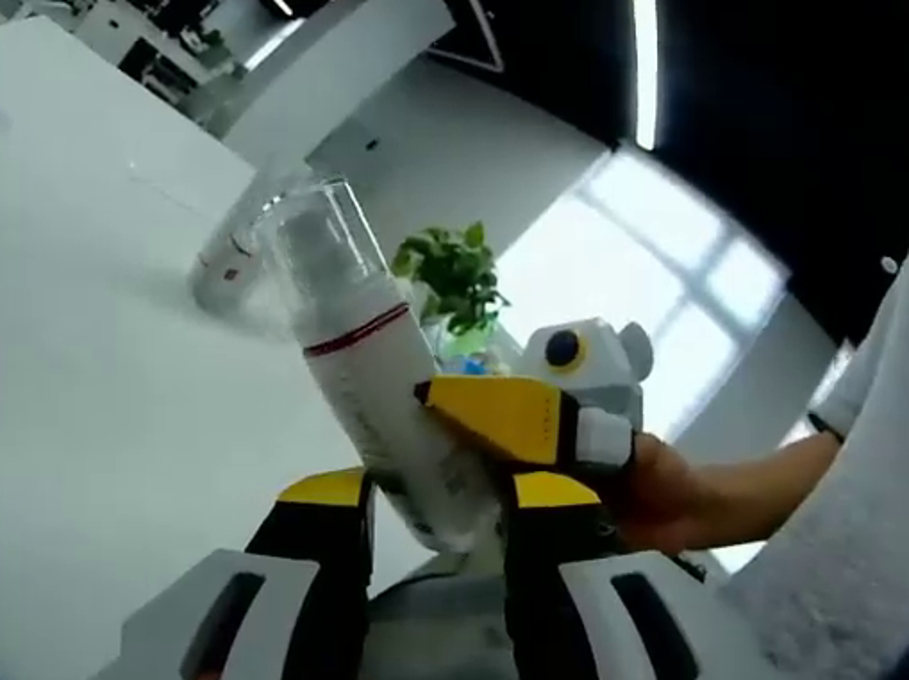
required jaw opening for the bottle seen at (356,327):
31 millimeters
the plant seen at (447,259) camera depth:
1133 millimeters
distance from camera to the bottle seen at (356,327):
92 millimeters
